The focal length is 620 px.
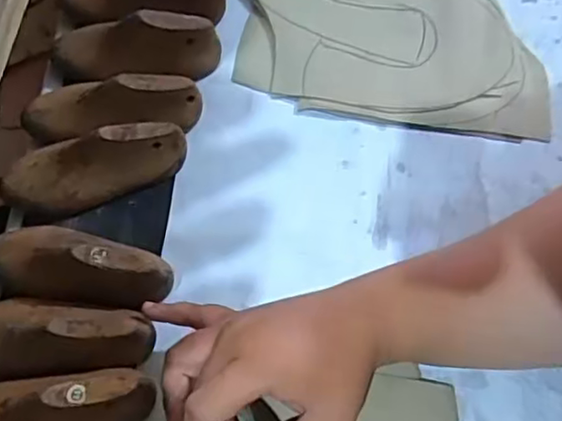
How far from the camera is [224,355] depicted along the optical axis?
355 mm

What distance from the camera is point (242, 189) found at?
0.484 metres

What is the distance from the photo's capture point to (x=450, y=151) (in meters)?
0.502

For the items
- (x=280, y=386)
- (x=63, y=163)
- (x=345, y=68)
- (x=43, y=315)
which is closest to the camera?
(x=280, y=386)

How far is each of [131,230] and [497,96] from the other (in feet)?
1.034

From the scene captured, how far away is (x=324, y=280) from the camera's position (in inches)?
17.98

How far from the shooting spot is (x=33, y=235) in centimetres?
43.7

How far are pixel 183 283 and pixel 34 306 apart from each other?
0.342 feet

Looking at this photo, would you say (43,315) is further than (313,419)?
Yes

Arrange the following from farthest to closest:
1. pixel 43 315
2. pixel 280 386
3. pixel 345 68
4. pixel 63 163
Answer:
pixel 345 68 > pixel 63 163 > pixel 43 315 > pixel 280 386

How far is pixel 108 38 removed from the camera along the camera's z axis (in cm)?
48.0

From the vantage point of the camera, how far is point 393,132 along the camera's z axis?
0.507m

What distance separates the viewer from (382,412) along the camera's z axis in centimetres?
42.3

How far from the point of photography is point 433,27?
534 millimetres

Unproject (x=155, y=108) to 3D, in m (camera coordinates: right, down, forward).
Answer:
(-0.096, -0.078, 0.468)

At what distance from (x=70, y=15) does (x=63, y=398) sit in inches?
13.24

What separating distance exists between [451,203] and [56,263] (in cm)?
29.6

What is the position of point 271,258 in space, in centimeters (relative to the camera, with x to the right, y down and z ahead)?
(-0.7, 3.6, 46.0)

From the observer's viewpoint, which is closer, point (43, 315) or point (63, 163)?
point (43, 315)

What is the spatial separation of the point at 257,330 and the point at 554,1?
41.5 centimetres

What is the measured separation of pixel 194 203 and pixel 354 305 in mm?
164

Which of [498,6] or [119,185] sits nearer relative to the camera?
[119,185]

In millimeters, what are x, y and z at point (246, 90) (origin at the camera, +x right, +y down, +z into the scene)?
(-29, -100, 516)
